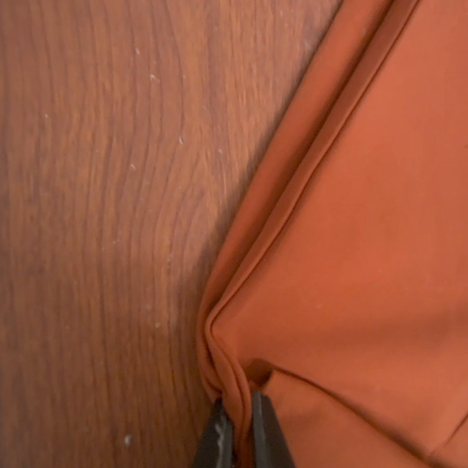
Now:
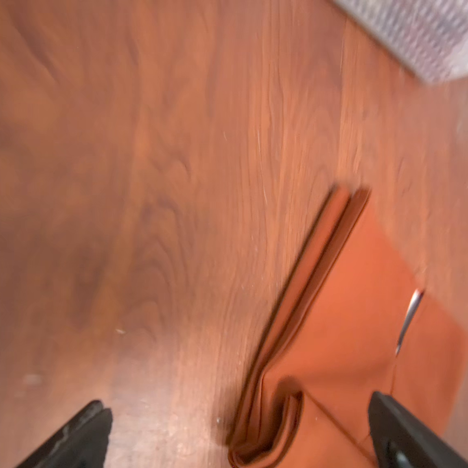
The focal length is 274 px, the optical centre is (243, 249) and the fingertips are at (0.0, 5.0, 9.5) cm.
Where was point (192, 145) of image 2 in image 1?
out of view
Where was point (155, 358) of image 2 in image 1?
out of view
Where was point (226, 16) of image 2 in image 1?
out of view
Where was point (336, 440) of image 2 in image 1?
[375, 457]
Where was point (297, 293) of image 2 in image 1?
[286, 164]
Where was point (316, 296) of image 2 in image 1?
[324, 158]
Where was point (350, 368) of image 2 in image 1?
[408, 316]
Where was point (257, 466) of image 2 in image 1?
out of view
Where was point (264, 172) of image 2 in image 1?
out of view
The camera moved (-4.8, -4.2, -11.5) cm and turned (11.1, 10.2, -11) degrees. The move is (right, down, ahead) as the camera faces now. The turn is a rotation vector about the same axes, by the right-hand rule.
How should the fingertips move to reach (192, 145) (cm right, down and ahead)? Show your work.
In image 1: out of view, so can't triangulate
Estimated depth ≈ 19.4 cm
Right of the camera ≈ -3.6 cm
Down from the camera ≈ -7.0 cm
Offset = (right, down, depth) - fingertips = (-3.6, -7.0, 19.4) - (0.0, 5.0, 9.5) = (-3.6, -12.0, 9.9) cm
Between the fingers? no
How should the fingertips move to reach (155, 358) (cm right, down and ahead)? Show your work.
In image 1: out of view, so can't triangulate
Estimated depth ≈ 16.9 cm
Right of the camera ≈ -5.4 cm
Down from the camera ≈ 6.3 cm
Offset = (right, down, depth) - fingertips = (-5.4, 6.3, 16.9) - (0.0, 5.0, 9.5) = (-5.4, 1.3, 7.4) cm
Between the fingers? no
